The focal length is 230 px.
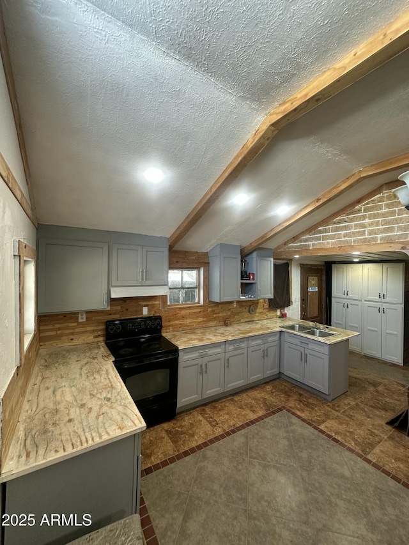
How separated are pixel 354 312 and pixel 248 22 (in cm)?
555

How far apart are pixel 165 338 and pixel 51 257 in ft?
5.62

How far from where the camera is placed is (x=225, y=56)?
119cm

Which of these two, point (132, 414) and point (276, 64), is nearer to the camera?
point (276, 64)

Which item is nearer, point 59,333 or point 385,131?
point 385,131

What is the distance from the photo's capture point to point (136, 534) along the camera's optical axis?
3.55 ft

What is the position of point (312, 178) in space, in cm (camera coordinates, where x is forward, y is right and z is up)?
(245, 118, 102)

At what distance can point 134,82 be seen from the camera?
126 centimetres

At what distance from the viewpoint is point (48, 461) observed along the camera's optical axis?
1149 millimetres

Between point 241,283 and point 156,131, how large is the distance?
120 inches

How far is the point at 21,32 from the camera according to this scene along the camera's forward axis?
1.00 metres

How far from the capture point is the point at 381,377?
13.0 feet

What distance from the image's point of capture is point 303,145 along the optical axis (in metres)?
1.95

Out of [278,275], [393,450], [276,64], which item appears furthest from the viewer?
[278,275]

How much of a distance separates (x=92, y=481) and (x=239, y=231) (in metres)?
2.98

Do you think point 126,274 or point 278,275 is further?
point 278,275

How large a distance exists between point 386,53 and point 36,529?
9.86 feet

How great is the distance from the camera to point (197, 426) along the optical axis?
106 inches

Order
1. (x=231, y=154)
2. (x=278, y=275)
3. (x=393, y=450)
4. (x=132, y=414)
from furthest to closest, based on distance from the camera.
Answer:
(x=278, y=275)
(x=393, y=450)
(x=231, y=154)
(x=132, y=414)

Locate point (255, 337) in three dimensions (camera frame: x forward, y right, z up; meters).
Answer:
(3.56, 0.80, -1.03)

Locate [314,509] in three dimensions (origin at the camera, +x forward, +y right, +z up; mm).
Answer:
(1766, 864, -1857)

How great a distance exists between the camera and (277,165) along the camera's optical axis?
2.12m

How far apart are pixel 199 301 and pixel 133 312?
1136 mm
